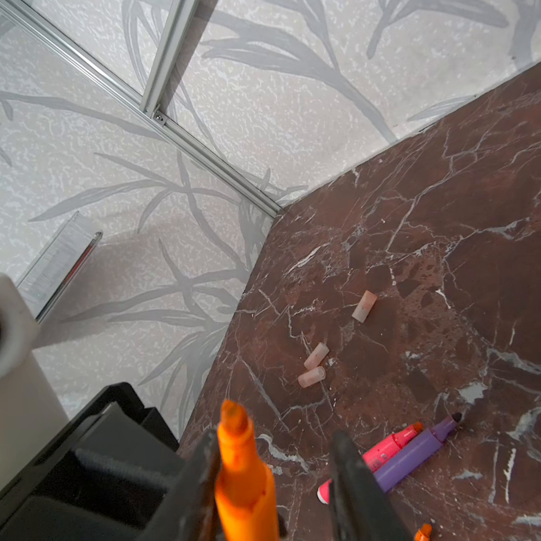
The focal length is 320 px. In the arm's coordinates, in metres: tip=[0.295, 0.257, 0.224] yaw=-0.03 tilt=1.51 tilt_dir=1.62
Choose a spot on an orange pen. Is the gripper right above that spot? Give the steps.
Orange pen: pixel (245, 486)
Going straight down, the gripper lands: below the image
Offset right in the image: about 0.005 m
Offset up in the image: about -0.016 m, ignoring height (the point only appears above the landing spot because of the viewpoint)
Image right, in the arm's axes = (cos(yaw), sin(yaw)) = (cos(-0.03), sin(-0.03)) = (1.000, -0.030)
Image up, in the arm's axes = (-sin(yaw), cos(yaw)) = (0.030, 1.000)
Move = offset right * image right + offset up * image up = 0.005 * (1.000, -0.030) + (-0.016) * (0.030, 1.000) = (0.005, -0.016) m
New position = tip + move = (0.295, 0.257) + (0.005, -0.016) = (0.300, 0.241) m
Length of the move = sqrt(0.005^2 + (-0.016)^2) = 0.017 m
Lined up (within 0.02 m)? 0.017 < 0.02, so yes
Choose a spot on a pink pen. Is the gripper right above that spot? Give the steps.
Pink pen: pixel (389, 446)
Going straight down, the gripper lands: below the image
Offset right in the image: about -0.080 m
Offset up in the image: about 0.102 m
Image right, in the arm's axes = (cos(yaw), sin(yaw)) = (cos(-0.03), sin(-0.03)) = (1.000, -0.030)
Image up, in the arm's axes = (-sin(yaw), cos(yaw)) = (0.030, 1.000)
Move = offset right * image right + offset up * image up = -0.080 * (1.000, -0.030) + 0.102 * (0.030, 1.000) = (-0.077, 0.104) m
New position = tip + move = (0.295, 0.257) + (-0.077, 0.104) = (0.218, 0.361) m
Length of the move = sqrt((-0.077)^2 + 0.104^2) = 0.129 m
Lined up (within 0.02 m)? 0.129 >= 0.02, so no
